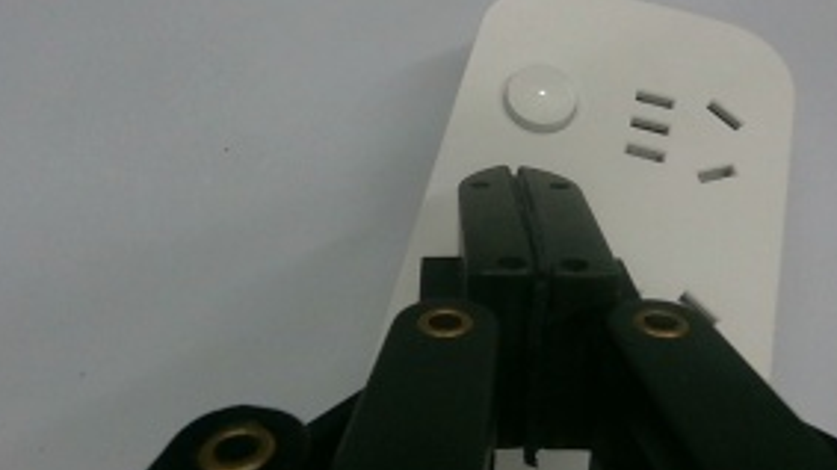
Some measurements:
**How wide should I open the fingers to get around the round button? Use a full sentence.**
From the image, the width of the round button is estimated at 0.014 m.

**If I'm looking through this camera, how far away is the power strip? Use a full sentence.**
The distance from the camera to the power strip comes out to 0.134 m.

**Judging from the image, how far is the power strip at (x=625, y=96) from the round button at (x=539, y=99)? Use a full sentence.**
Measured in 3D, the distance from the power strip at (x=625, y=96) to the round button at (x=539, y=99) is 0.018 m.

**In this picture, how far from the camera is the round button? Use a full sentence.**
Measured from the camera, the round button is 0.131 m away.

